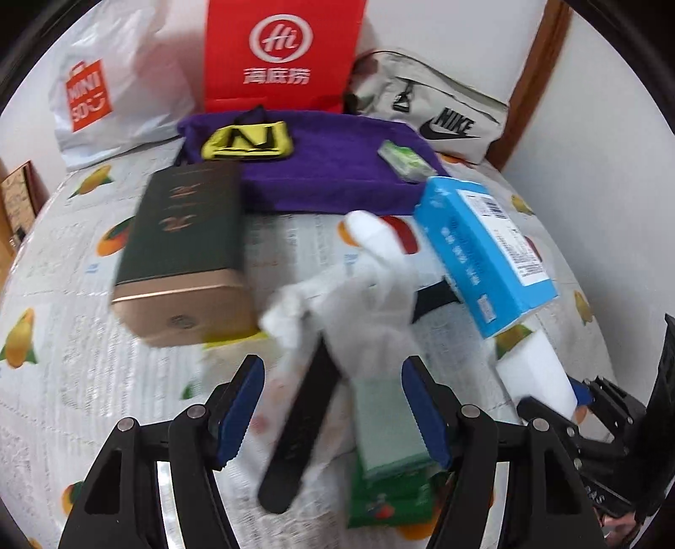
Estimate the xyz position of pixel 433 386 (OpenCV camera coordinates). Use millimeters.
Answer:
(36, 34, 86)

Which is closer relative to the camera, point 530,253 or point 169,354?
point 169,354

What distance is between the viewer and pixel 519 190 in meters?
0.545

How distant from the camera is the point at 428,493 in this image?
119mm

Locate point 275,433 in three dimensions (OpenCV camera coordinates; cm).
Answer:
(-3.4, 8.3, 13.5)

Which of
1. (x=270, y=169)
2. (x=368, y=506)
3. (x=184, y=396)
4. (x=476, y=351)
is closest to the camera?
(x=368, y=506)

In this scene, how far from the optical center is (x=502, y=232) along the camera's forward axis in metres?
0.201

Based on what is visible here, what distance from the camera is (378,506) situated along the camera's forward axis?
0.366 ft

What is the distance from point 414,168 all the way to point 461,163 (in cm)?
24.4

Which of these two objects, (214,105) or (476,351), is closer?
(476,351)

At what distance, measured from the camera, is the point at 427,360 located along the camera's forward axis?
18.2 centimetres

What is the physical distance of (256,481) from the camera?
0.117 meters

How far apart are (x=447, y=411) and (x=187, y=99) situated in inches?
18.66

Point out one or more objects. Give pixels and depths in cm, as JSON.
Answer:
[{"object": "green packet", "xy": [388, 498], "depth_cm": 11.5}, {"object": "small green pack", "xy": [405, 163], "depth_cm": 28.7}, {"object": "green cuff", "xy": [390, 426], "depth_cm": 13.6}, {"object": "black strap", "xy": [304, 422], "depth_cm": 13.6}]

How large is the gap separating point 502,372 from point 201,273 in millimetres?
207

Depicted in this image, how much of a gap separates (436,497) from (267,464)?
115 millimetres

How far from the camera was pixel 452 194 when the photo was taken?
0.214 metres

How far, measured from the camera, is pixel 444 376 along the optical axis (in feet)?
0.582
